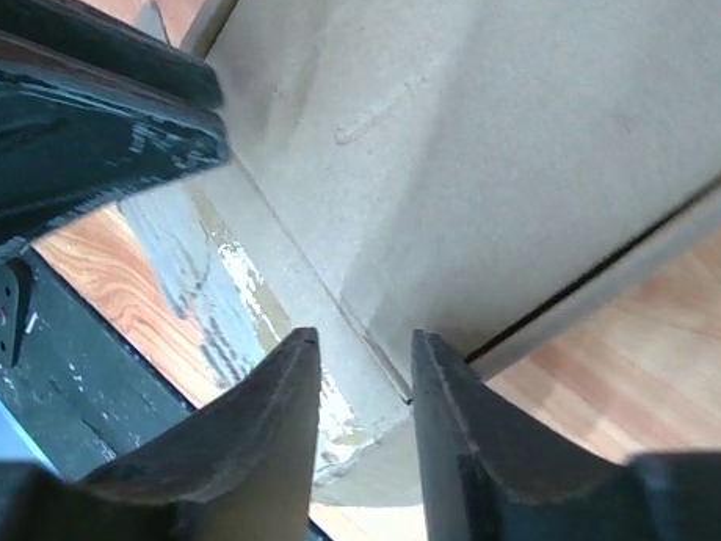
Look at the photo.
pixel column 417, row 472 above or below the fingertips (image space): below
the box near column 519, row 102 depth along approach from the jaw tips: 0.8 in
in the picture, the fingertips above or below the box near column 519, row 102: below
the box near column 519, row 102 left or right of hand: right
